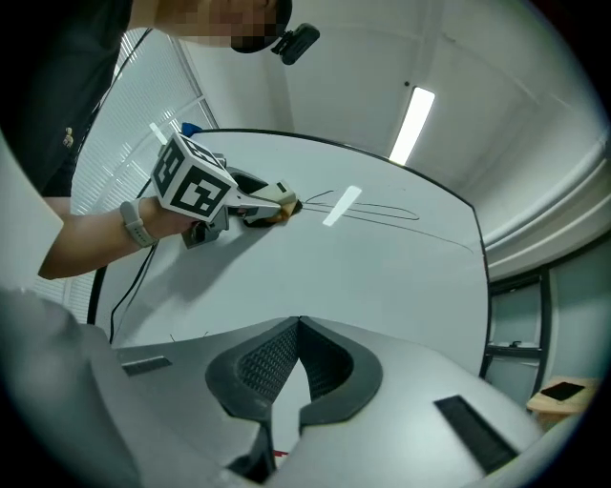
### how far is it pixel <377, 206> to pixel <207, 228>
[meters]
It comes to 0.375 m.

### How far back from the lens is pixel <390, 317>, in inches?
The camera is 9.5 in from pixel <390, 317>.

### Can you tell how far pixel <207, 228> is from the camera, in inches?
It's roughly 7.9 in from the lens.

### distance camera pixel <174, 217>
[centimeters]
That's 15.8 cm.

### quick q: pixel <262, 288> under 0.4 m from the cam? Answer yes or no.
yes

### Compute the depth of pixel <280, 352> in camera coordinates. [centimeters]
Somewhere near 8.3 cm.

